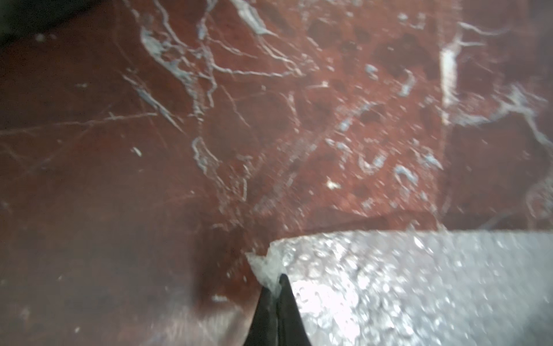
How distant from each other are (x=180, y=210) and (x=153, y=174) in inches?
0.80

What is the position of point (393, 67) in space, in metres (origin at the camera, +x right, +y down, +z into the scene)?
(0.071, -0.059, 0.116)

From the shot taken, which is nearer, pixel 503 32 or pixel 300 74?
pixel 300 74

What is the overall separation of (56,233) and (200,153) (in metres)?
0.070

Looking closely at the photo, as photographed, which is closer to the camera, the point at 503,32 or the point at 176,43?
the point at 176,43

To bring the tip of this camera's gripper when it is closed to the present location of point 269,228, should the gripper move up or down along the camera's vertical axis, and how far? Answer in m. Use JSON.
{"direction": "up", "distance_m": 0.022}

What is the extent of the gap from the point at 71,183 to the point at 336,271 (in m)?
0.138

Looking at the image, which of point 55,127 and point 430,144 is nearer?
point 55,127

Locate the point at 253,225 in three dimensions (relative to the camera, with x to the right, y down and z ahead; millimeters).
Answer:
(-12, 27, 102)

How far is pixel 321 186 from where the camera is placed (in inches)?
4.29

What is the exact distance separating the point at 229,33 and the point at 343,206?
106 mm

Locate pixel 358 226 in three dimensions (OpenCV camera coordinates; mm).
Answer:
(49, 30, 114)

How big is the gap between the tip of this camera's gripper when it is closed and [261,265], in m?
0.012

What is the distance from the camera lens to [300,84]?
106 mm

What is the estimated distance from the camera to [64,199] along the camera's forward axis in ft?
0.284

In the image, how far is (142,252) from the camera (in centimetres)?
9.3

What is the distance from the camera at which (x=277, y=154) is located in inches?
4.10

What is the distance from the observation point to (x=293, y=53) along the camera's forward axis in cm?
10.5

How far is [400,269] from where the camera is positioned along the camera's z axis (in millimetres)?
118

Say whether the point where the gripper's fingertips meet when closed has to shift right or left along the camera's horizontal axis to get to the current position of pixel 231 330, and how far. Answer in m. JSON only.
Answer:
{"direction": "left", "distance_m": 0.023}

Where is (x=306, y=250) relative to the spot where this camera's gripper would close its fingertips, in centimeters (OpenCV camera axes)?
(1.7, -1.0, 1.3)

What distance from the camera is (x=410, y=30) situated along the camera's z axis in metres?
0.118

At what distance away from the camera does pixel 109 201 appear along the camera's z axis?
9.0 centimetres

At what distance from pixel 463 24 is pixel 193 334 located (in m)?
0.234
